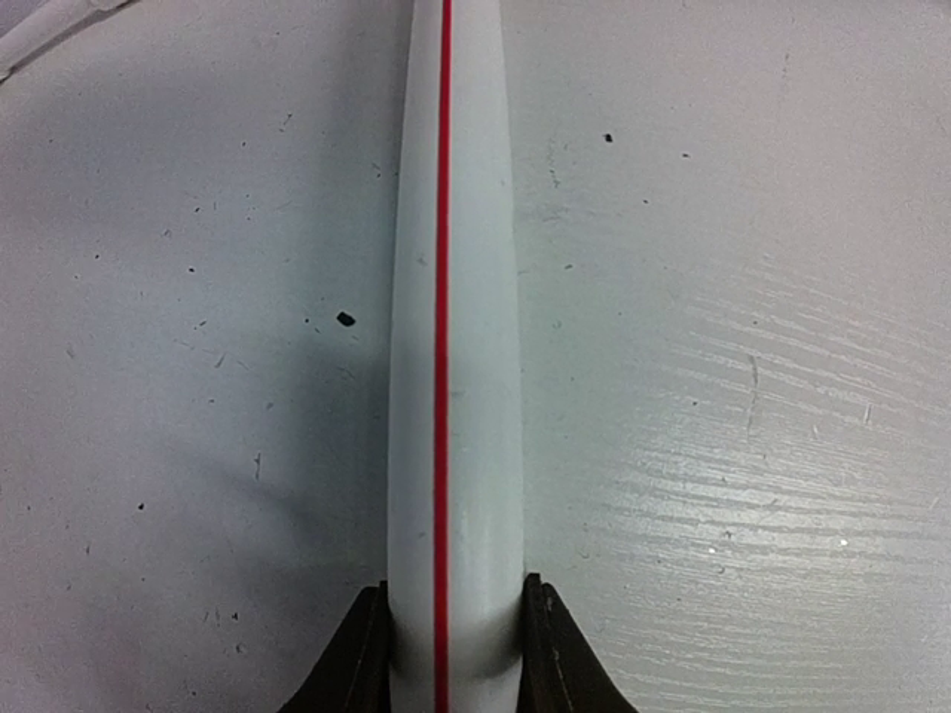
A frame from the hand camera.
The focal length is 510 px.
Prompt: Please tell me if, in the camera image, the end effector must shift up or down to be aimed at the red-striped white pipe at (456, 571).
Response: up

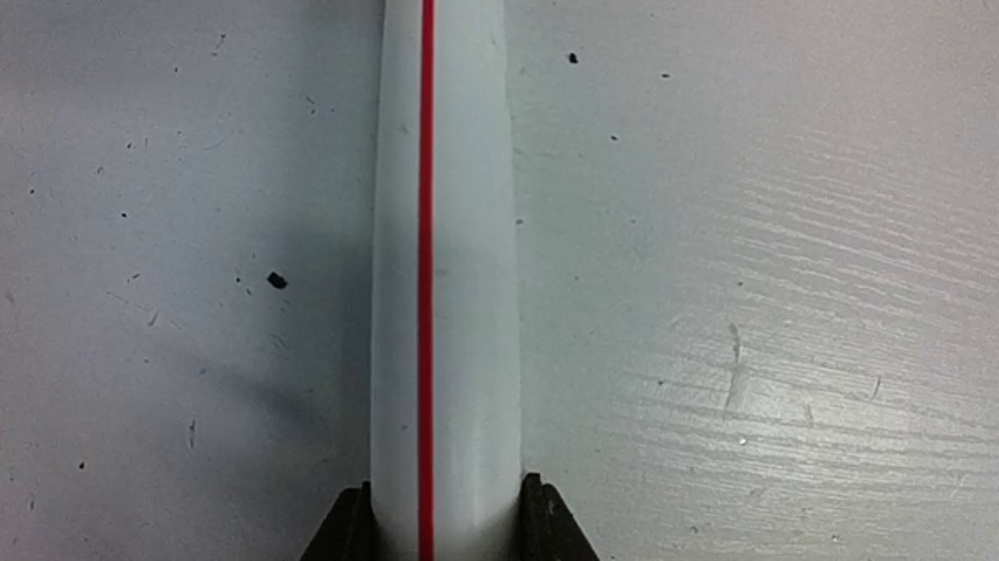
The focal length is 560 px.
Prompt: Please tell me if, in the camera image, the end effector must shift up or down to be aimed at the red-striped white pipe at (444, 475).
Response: up

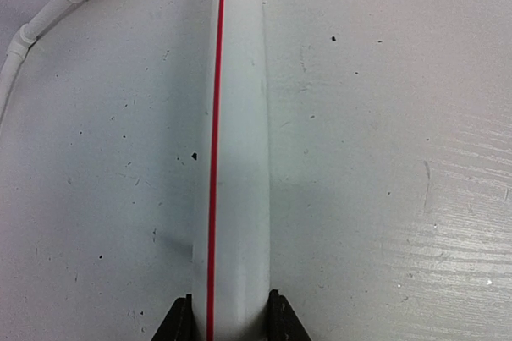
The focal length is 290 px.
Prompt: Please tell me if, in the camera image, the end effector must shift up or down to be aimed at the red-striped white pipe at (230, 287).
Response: up

